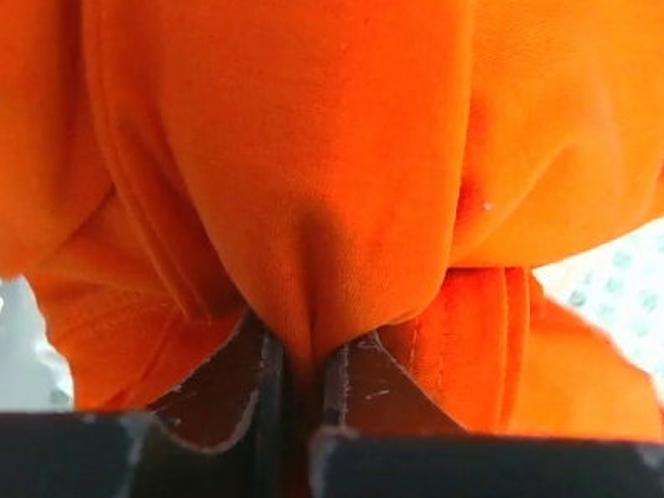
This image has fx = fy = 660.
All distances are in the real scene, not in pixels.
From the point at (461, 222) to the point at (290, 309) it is 35 mm.
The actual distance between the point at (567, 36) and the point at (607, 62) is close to 13 mm.
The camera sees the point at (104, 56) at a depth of 114 mm.
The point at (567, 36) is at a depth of 117 mm.
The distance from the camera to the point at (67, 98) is 124 mm.
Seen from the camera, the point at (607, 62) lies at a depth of 125 mm.
